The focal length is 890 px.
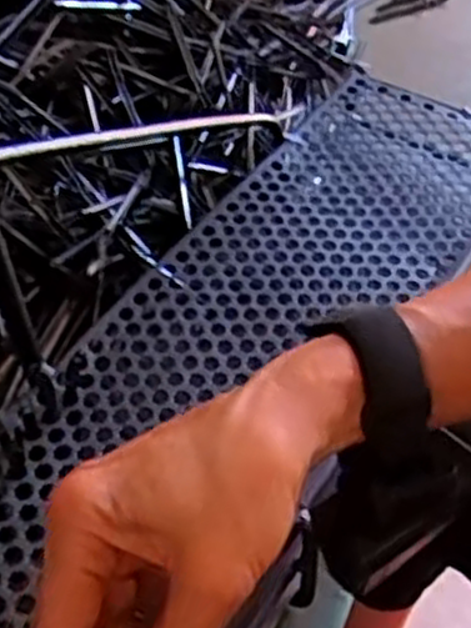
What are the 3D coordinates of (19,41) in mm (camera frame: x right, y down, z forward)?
(-141, -179, 585)

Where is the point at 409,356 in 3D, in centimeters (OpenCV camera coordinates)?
(6.3, 1.5, 32.0)

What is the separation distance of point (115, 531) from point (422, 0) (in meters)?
0.632

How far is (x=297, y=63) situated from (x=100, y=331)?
0.316 m

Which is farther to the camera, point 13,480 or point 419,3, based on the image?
point 419,3

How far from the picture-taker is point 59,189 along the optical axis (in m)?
0.550

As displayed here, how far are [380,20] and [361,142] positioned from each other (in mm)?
274

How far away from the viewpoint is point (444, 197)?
0.515m

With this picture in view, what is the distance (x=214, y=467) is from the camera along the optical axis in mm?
296

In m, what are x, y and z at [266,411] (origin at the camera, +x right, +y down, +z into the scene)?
(0.011, 0.032, 0.304)

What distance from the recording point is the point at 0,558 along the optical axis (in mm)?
386

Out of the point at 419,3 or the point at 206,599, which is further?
the point at 419,3

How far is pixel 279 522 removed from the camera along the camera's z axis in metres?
0.297

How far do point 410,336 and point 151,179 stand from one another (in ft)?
1.004

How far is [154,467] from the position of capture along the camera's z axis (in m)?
0.296

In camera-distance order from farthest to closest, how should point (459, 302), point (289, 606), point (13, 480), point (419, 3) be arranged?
point (419, 3)
point (289, 606)
point (13, 480)
point (459, 302)

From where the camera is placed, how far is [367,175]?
52.7 centimetres

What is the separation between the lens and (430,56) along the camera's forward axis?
737mm

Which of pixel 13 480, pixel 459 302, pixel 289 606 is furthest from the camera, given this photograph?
pixel 289 606

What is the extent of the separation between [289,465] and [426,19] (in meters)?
0.583

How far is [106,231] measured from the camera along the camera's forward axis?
54.0 cm

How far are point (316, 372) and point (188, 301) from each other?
0.546ft
